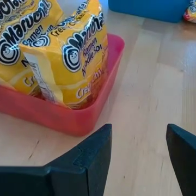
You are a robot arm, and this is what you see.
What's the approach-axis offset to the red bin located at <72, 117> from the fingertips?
The forward offset of the red bin located at <72, 117> from the gripper's fingertips along the tool axis is 5.2 centimeters.

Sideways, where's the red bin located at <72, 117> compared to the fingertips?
The arm's lateral step to align the jaws with the red bin located at <72, 117> is 5.7 centimeters to the left.

